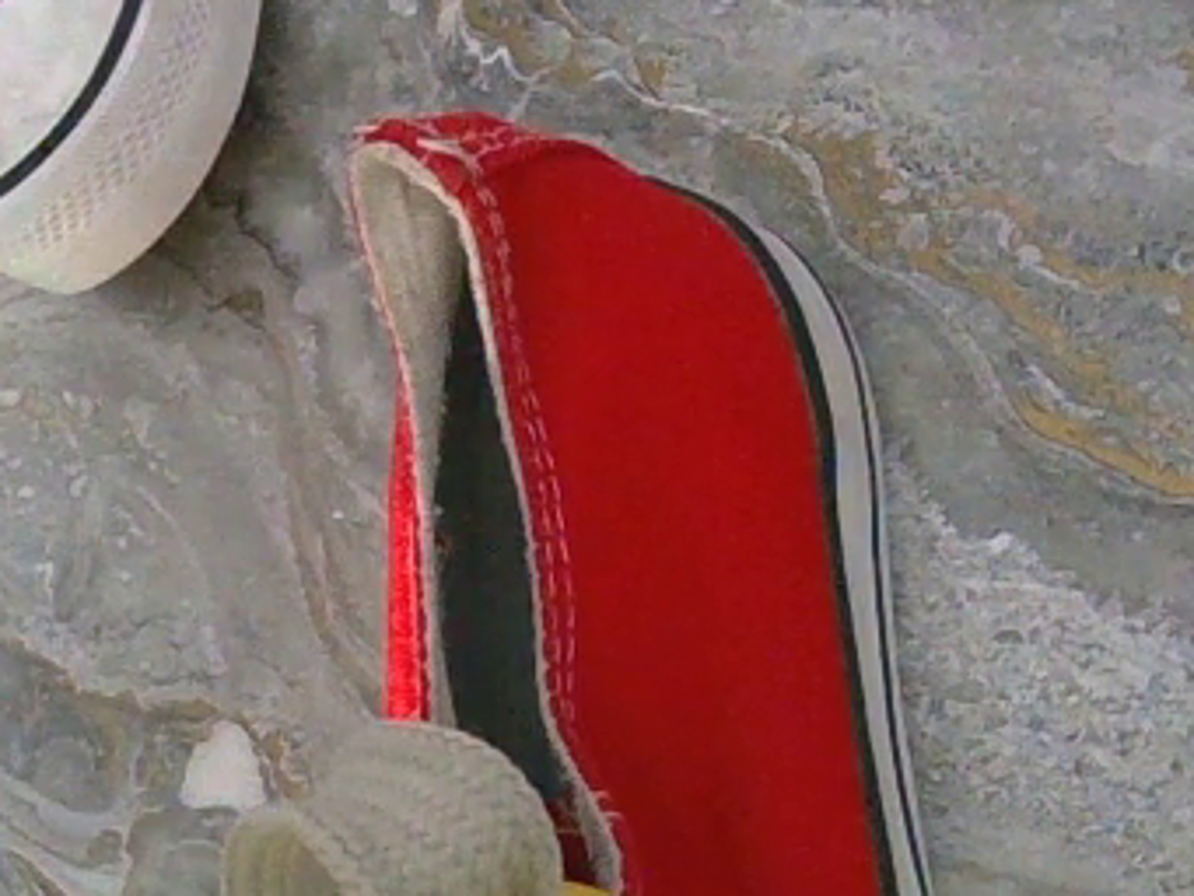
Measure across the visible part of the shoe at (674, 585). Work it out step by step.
True size ≈ 6.8 cm
Edge pixels: (389, 625), (881, 557)
Size in the image = √((881 - 389)² + (625 - 557)²) = 497 px
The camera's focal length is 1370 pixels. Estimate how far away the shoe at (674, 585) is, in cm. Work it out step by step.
Depth = focal length × true size / size in the image = 1370 × 6.8 / 497 = 18.7 cm
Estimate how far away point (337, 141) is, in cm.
26.7
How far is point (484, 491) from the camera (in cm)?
17.2
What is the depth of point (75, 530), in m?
0.29
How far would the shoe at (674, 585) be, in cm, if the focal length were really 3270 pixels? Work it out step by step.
Depth = focal length × true size / size in the image = 3270 × 6.8 / 497 = 44.7 cm
